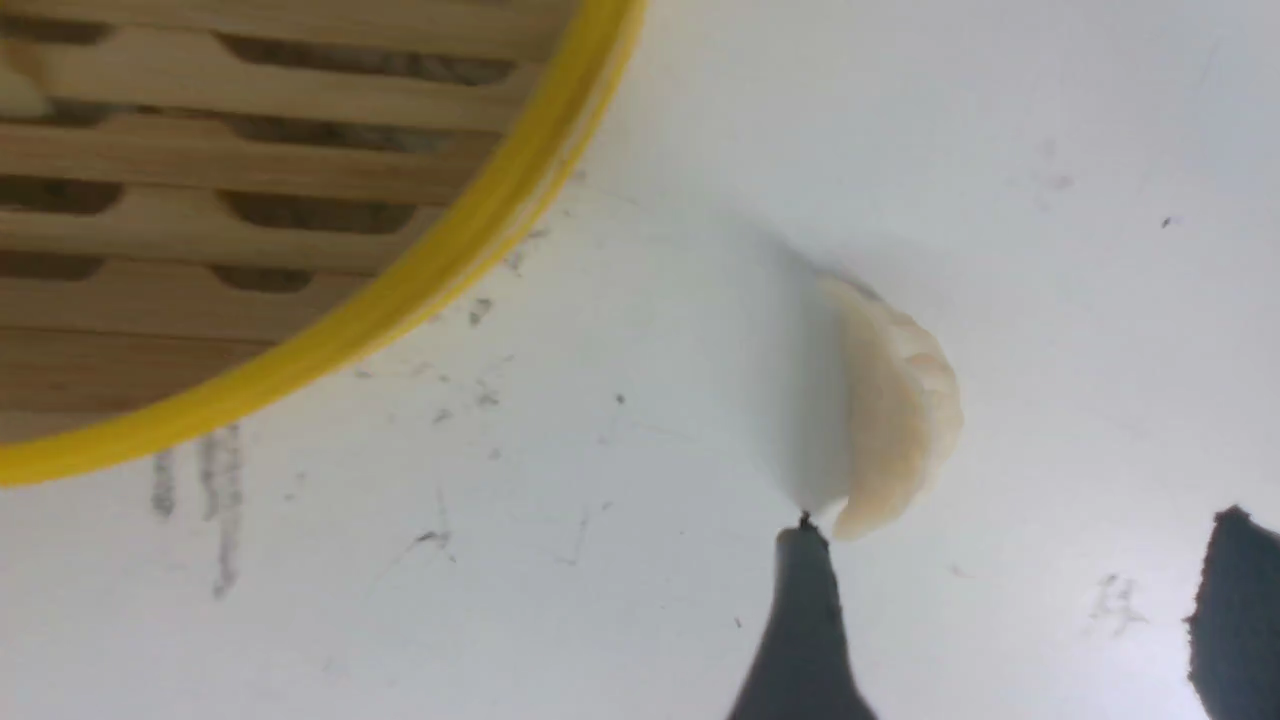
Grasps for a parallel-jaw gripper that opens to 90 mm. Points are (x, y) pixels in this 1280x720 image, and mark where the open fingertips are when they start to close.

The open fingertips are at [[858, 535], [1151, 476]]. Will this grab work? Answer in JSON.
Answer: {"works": false, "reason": "slips"}

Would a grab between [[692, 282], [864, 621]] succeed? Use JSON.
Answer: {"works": false, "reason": "misses"}

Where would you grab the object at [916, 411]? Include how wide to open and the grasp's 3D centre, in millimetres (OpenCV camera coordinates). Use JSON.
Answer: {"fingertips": [[807, 419], [1003, 418]], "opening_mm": 44, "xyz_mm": [55, 9, 203]}

